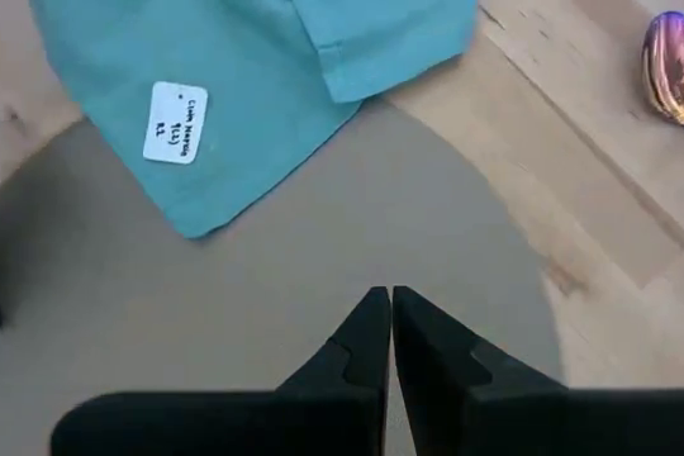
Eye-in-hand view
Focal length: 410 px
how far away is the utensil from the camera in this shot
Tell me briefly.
Roughly 232 millimetres.

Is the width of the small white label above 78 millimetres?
No

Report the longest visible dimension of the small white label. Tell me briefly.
Roughly 51 millimetres.

